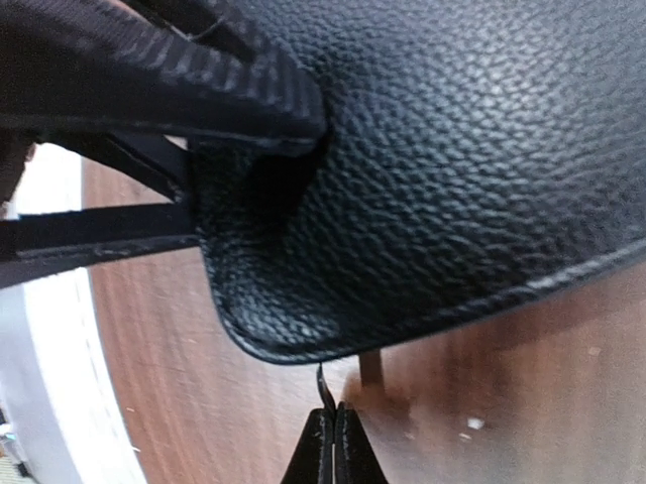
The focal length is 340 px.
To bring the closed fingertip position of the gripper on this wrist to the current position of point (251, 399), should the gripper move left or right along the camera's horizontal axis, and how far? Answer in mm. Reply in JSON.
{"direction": "left", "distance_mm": 30}

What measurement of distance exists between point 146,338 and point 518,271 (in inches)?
5.81

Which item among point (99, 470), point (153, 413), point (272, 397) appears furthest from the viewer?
point (99, 470)

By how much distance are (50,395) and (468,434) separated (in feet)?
1.087

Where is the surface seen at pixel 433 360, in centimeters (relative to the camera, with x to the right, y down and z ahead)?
(2.9, 3.3, 8.7)

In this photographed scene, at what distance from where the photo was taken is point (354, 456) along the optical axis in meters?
0.066

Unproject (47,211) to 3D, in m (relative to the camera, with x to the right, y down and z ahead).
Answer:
(-0.191, -0.020, 0.178)

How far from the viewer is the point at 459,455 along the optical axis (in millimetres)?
85

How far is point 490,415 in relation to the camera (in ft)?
0.265

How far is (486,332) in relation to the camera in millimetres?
81

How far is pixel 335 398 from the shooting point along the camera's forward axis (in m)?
0.100

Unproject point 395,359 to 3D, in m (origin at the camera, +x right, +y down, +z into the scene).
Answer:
(0.019, 0.034, 0.091)

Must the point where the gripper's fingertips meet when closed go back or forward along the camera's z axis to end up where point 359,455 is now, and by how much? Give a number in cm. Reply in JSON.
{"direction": "back", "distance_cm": 2.6}

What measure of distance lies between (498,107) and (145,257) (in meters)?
0.138

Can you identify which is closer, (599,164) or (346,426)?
(599,164)

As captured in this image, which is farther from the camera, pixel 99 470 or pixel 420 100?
pixel 99 470

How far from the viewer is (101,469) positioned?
192 mm

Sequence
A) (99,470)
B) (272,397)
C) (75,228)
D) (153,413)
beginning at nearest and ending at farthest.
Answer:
1. (75,228)
2. (272,397)
3. (153,413)
4. (99,470)

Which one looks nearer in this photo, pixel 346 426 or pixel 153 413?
pixel 346 426

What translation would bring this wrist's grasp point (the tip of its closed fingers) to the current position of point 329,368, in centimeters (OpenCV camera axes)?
(-0.1, -1.5, 0.7)

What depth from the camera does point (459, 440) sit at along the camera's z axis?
8.5 cm

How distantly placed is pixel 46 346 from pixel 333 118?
0.924ft

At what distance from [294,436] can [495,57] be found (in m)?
0.131

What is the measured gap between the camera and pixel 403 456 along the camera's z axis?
92 millimetres

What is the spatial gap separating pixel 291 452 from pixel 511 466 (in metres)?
0.077

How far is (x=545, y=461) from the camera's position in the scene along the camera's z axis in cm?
7.4

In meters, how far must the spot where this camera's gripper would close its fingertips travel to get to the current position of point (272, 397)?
0.028
